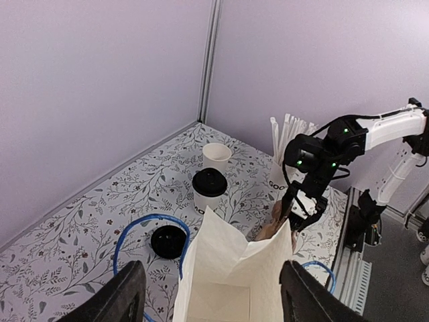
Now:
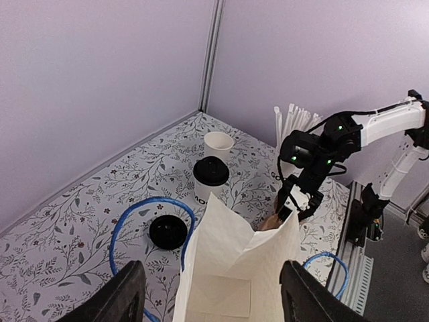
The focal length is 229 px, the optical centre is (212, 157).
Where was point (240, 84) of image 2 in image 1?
[238, 94]
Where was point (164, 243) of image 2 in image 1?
[165, 252]
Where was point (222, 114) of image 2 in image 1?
[220, 124]
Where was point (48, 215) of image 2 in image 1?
[52, 226]
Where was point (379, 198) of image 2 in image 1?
[377, 204]
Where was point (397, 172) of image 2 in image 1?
[394, 178]
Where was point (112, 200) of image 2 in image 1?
[115, 211]
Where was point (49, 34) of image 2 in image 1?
[50, 52]
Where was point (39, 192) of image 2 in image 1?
[43, 204]
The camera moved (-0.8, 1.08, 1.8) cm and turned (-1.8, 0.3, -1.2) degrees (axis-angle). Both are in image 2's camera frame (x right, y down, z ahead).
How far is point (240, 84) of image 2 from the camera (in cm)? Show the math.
Same point in image 1: (238, 94)
Lens distortion: small
Corrected for the turn = (238, 94) rotated by (1.8, -0.3, 1.2) degrees = (238, 87)
Parallax in y = 87 - 84 = 3 px, too small to triangulate
Depth ≈ 89.6 cm
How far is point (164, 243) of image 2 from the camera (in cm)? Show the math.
Same point in image 1: (165, 252)
Lens distortion: too large to triangulate
Depth ≈ 49.2 cm
